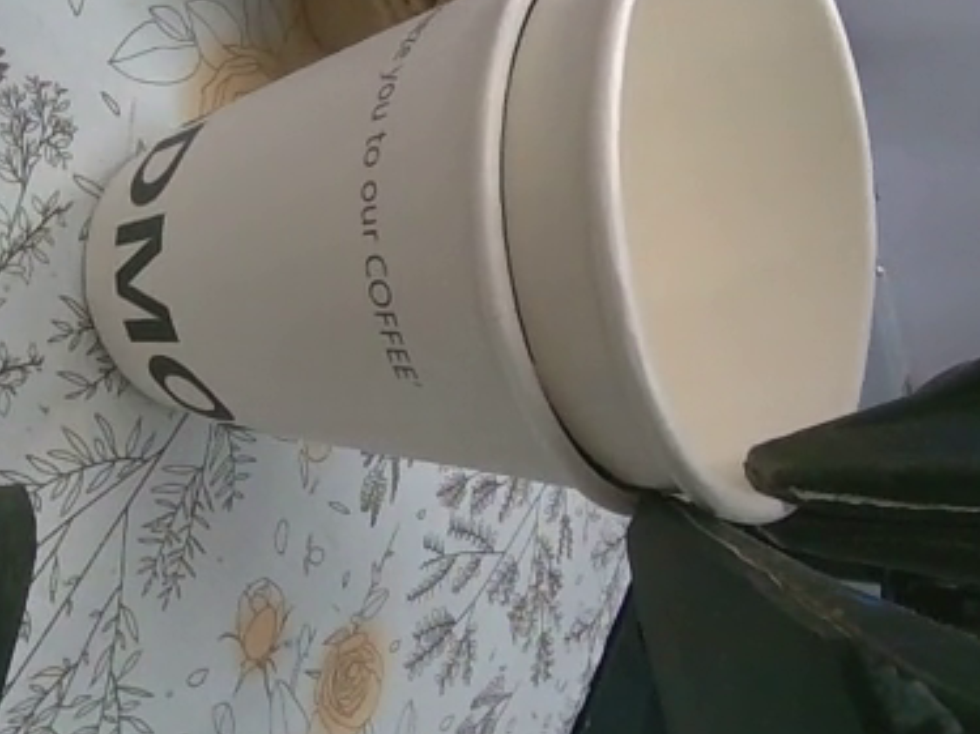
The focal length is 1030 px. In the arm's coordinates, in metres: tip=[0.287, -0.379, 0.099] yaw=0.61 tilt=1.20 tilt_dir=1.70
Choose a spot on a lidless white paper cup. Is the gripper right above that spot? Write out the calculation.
Lidless white paper cup: at (299, 278)
Spot straight below the gripper: (29, 504)
Offset right in the image: about -0.004 m
Offset up in the image: about 0.034 m
Image right, in the arm's axes = (cos(yaw), sin(yaw)) = (cos(0.61), sin(0.61)) = (0.820, 0.573)
Image up, in the arm's axes = (-sin(yaw), cos(yaw)) = (-0.573, 0.820)
Move = offset right * image right + offset up * image up = -0.004 * (0.820, 0.573) + 0.034 * (-0.573, 0.820) = (-0.023, 0.026) m
New position = tip + move = (0.287, -0.379) + (-0.023, 0.026) = (0.264, -0.353) m
Distance to move = sqrt((-0.023)^2 + 0.026^2) = 0.035 m
Lined up (within 0.02 m)? 0.035 >= 0.02, so no
